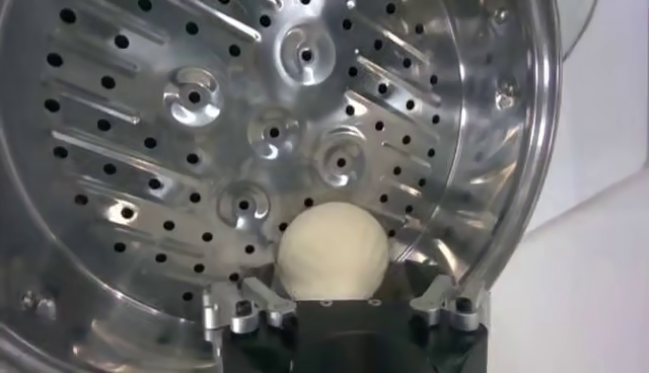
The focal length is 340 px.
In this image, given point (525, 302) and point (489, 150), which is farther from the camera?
point (525, 302)

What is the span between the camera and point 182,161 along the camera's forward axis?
0.665 ft

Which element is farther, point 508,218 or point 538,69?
point 508,218

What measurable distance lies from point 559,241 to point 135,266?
556mm

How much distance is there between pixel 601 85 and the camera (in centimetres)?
48.1

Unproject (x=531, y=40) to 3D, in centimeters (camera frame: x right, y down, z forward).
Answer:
(11.0, -8.2, 17.8)

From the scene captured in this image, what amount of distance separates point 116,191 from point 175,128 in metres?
0.051

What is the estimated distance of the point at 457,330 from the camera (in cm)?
14.6

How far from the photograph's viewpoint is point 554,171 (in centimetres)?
49.8

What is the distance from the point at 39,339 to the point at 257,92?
0.165 meters

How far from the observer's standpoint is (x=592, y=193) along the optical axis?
0.536 m

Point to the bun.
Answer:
[334,248]

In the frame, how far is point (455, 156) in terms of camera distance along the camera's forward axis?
0.253 metres

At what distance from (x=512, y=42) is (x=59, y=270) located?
318mm

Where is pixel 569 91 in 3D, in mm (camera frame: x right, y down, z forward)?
(342, -142, 466)

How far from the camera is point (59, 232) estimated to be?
0.196 meters

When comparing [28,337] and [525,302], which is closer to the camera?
[28,337]

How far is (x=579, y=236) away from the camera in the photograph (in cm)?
50.5
